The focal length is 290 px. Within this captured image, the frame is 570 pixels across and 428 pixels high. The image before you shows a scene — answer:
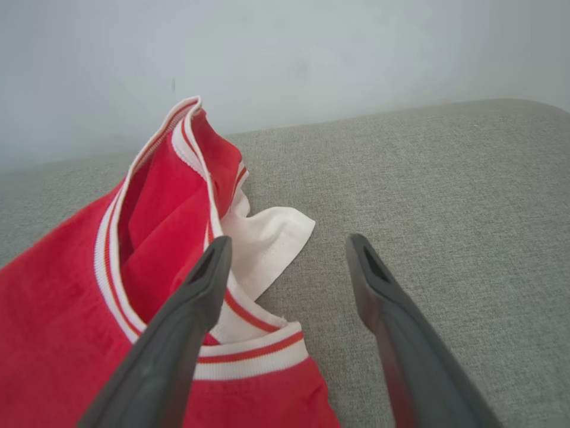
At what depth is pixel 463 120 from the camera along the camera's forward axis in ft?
0.887

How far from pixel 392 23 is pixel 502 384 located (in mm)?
375

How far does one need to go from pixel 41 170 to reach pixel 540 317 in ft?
1.272

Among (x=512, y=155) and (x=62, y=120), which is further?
(x=62, y=120)

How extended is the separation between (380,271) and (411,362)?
0.028m

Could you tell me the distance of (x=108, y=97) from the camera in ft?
1.288

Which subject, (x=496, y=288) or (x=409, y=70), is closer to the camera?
(x=496, y=288)

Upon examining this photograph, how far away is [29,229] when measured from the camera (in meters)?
0.214

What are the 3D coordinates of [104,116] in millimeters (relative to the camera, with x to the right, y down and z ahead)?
(-250, -135, 412)

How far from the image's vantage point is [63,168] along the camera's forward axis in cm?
26.6

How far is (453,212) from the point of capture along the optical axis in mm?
191

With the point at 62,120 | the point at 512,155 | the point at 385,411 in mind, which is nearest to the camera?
the point at 385,411

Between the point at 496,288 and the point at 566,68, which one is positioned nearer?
the point at 496,288

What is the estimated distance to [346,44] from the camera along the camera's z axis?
35.5 cm

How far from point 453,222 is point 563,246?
67 millimetres

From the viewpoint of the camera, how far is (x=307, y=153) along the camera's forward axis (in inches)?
9.75

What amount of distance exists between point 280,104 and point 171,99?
14.8cm

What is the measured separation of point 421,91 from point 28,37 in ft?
1.633

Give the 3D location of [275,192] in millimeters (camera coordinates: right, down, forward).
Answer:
(-6, -15, 215)

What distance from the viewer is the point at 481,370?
132 millimetres

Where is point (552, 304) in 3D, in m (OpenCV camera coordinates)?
(0.145, 0.049, 0.147)

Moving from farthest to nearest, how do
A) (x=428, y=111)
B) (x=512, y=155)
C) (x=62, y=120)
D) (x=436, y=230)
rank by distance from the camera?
(x=62, y=120) > (x=428, y=111) > (x=512, y=155) > (x=436, y=230)

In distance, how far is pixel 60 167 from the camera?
0.268 metres
